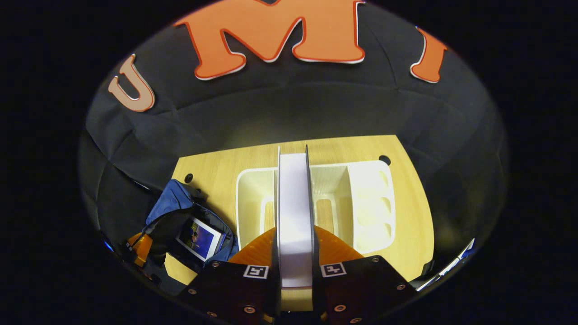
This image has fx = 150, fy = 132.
How far is the spot at column 248, row 107 away from the spot at column 225, row 250?
[A] 70.2 centimetres
[B] 48.3 centimetres
Answer:
[B]
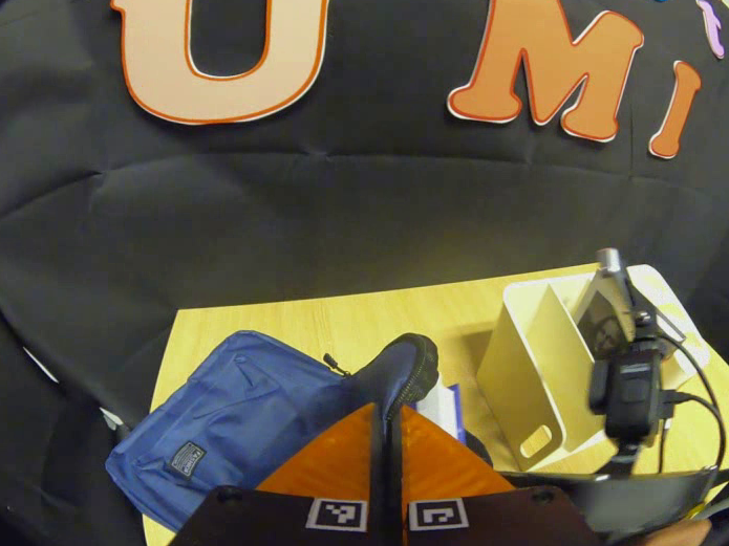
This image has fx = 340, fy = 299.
How far is the spot at column 414, row 306 away from the spot at column 163, row 103?
[A] 120.3 centimetres
[B] 57.5 centimetres
[C] 27.5 centimetres
[D] 13.1 centimetres
Answer:
[B]
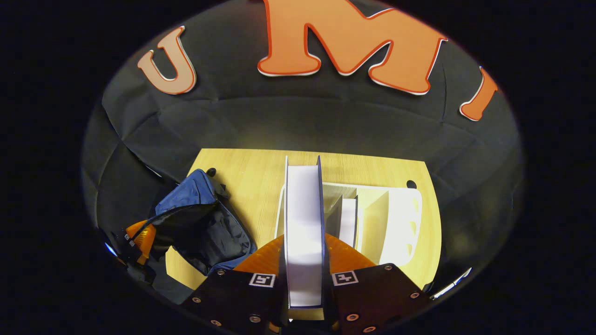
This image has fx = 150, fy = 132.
How far is the spot at column 277, row 86 away from the spot at column 209, row 181?
[A] 36.7 centimetres
[B] 179.5 centimetres
[C] 62.3 centimetres
[D] 105.8 centimetres
Answer:
[A]
